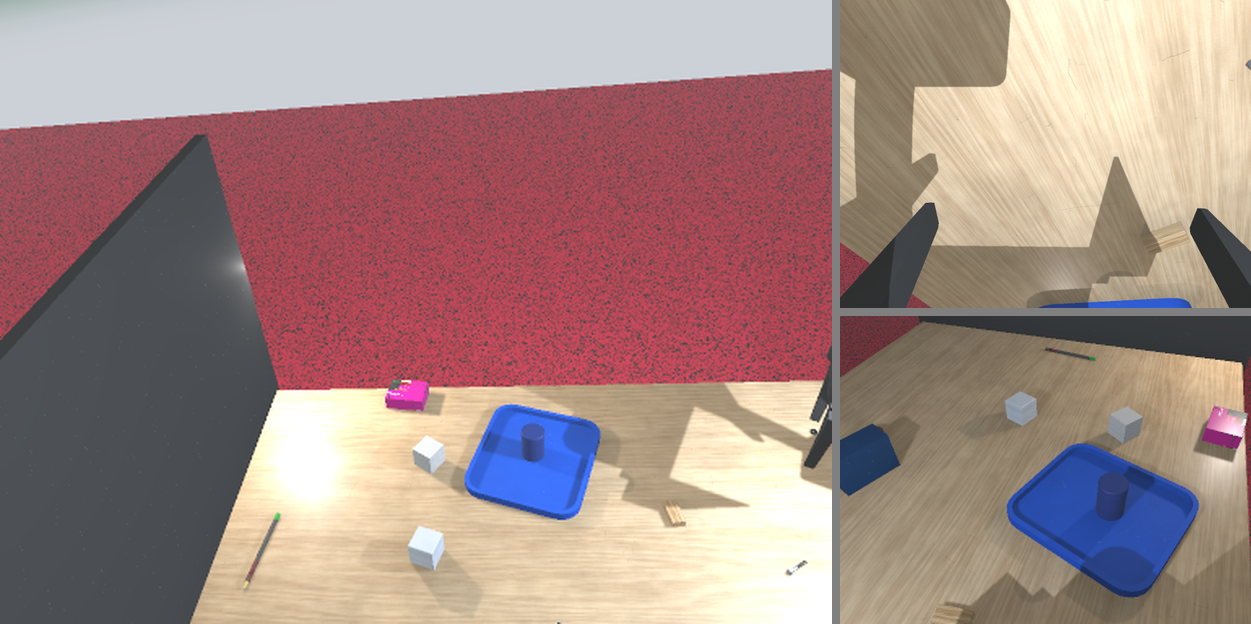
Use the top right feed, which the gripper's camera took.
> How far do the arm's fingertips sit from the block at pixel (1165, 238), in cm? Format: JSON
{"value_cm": 21.4}
